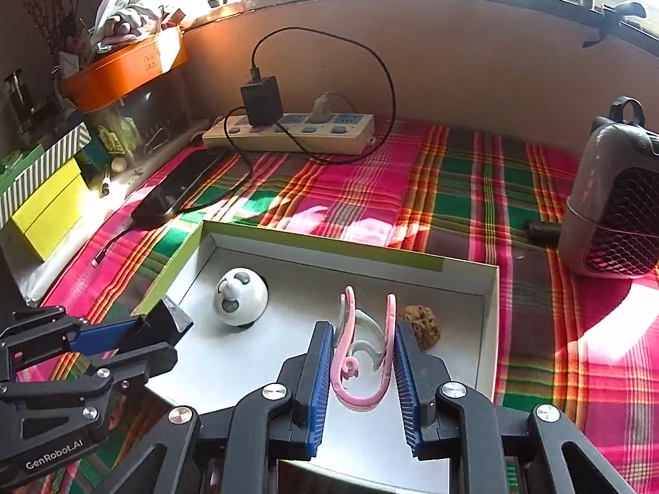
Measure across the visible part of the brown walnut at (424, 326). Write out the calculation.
Real size ≈ 3.0 cm
Opposite edges: (408, 304), (436, 343)
Apparent size = √((436 - 408)² + (343 - 304)²) = 48 px
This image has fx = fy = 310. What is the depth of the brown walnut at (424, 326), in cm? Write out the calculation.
Distance = focal length · real size / apparent size = 310 · 3.0 / 48 = 19.4 cm
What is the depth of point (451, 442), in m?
0.065
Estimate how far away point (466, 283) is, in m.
0.211
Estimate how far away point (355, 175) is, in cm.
33.9
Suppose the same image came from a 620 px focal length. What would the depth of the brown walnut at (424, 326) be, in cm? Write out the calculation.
Distance = focal length · real size / apparent size = 620 · 3.0 / 48 = 38.8 cm
